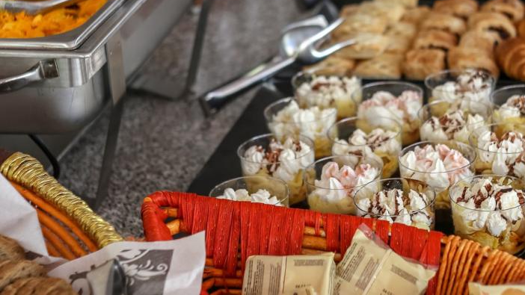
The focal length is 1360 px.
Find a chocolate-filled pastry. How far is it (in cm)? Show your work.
Location: (472, 60)
Opposite edges: (448, 54), (496, 65)
Size in the image = √((496 − 448)² + (65 − 54)²) = 49 px
Real size ≈ 5.8 cm
Depth = focal length × real size / size in the image = 1360 × 5.8 / 49 = 161.0 cm
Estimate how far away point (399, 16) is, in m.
1.739
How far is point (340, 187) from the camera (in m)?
1.239
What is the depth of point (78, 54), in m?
1.241
